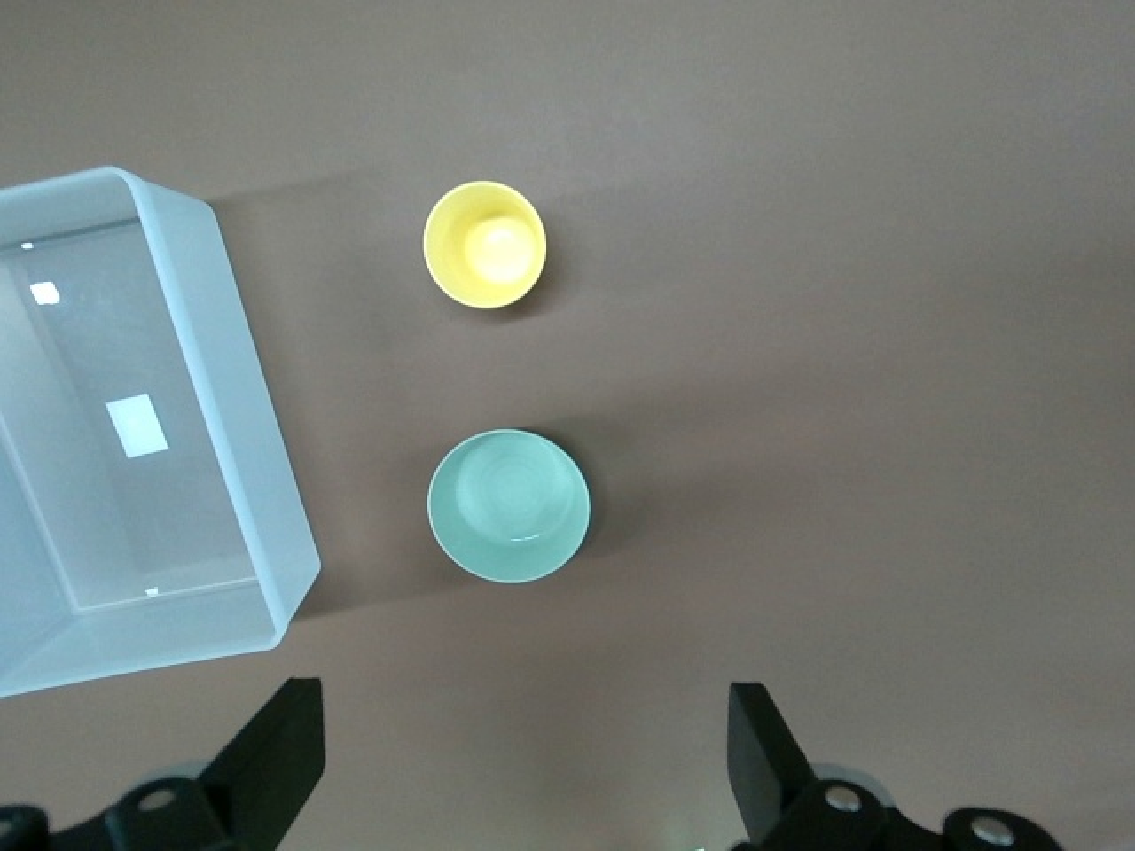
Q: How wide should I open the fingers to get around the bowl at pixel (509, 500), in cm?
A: 12.4 cm.
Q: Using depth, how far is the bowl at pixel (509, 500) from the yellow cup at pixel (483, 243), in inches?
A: 7.9 in.
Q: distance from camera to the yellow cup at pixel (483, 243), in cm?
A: 50.5 cm.
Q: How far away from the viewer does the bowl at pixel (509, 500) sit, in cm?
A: 55.3 cm.
